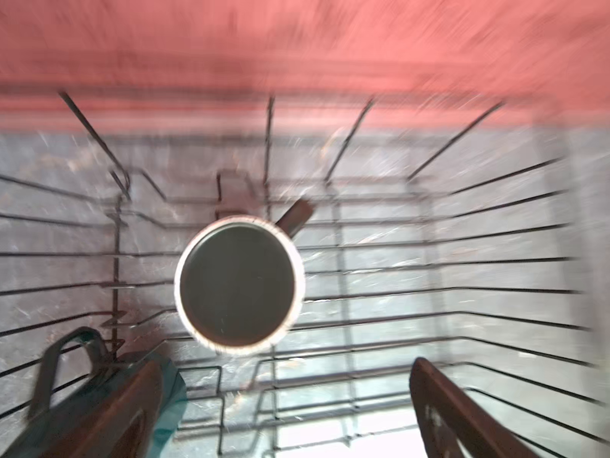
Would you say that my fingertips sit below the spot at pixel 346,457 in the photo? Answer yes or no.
No.

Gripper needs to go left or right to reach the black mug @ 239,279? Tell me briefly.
Left, as far as I can tell.

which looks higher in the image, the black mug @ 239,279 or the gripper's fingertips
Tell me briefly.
The black mug @ 239,279 is higher in the image.

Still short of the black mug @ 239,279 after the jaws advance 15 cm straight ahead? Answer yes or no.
no

